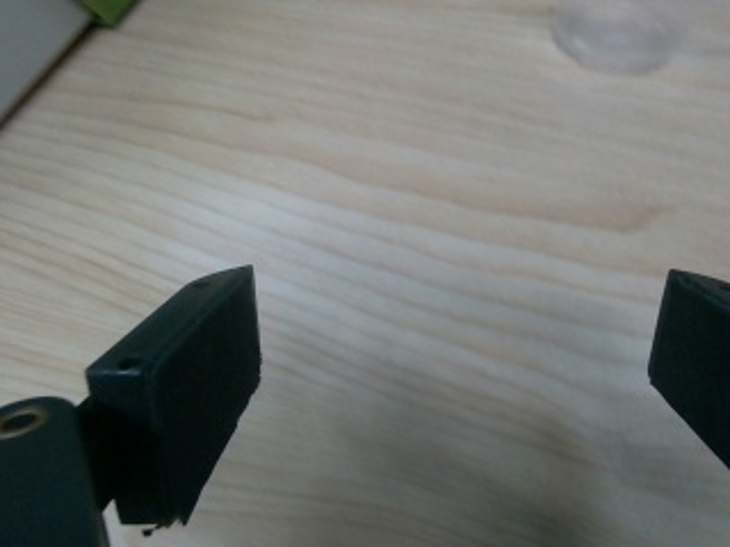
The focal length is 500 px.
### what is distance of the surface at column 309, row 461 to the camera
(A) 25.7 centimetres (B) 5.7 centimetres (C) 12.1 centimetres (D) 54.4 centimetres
(C)

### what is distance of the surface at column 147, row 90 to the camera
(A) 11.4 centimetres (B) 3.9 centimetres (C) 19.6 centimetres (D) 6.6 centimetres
(C)

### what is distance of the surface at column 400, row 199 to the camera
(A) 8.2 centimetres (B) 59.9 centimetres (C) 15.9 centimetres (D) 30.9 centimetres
(C)

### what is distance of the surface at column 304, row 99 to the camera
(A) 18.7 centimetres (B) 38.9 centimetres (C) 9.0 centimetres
(A)

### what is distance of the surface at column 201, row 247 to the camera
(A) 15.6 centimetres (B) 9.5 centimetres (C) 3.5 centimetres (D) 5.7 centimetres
(A)

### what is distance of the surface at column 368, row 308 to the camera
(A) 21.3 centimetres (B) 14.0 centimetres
(B)

